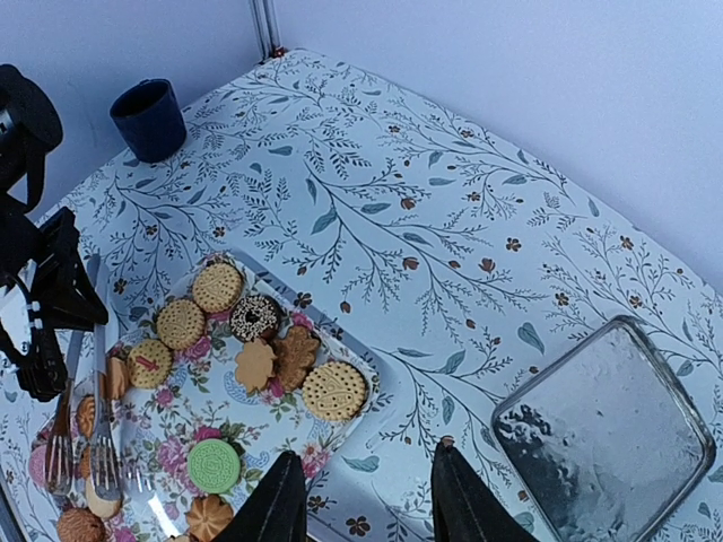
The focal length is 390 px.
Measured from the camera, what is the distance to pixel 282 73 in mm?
557

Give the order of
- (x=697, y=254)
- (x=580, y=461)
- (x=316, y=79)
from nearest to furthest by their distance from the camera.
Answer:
(x=580, y=461), (x=697, y=254), (x=316, y=79)

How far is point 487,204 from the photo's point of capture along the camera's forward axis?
0.394 m

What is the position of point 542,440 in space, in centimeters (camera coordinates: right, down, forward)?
(14.4, 13.7, 26.4)

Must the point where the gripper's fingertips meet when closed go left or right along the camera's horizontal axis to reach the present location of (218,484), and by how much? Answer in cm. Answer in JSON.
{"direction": "left", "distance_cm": 11.1}

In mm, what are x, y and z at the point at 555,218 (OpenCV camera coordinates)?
(210, -55, 382)

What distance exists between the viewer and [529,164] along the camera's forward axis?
1.405ft

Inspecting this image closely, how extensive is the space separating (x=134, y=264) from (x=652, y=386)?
1.764ft

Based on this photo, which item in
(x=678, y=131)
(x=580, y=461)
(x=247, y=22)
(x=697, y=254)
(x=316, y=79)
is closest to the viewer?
(x=580, y=461)

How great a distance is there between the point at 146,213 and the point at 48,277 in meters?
0.204

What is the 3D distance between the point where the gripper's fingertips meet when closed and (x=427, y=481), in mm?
201

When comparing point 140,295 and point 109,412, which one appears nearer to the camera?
point 109,412

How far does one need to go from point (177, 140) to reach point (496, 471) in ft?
1.718

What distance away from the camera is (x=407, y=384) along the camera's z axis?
0.299 m

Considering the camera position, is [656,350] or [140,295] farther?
[140,295]

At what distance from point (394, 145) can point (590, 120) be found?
23.5cm

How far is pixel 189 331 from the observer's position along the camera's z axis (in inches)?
12.34

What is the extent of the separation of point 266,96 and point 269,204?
8.87 inches

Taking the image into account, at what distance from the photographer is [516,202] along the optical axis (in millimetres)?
395

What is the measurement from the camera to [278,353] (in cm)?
30.1

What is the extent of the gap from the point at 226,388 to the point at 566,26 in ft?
1.553

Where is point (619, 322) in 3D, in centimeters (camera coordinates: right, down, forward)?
(24.8, 5.1, 31.2)

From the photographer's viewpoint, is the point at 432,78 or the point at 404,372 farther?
the point at 432,78

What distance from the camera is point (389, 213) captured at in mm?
391

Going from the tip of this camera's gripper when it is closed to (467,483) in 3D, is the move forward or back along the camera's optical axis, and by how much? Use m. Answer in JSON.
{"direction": "back", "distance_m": 0.021}

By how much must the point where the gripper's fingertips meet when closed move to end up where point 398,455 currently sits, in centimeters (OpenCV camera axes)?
(2.5, 8.9, 17.5)

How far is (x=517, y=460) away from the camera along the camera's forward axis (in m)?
0.258
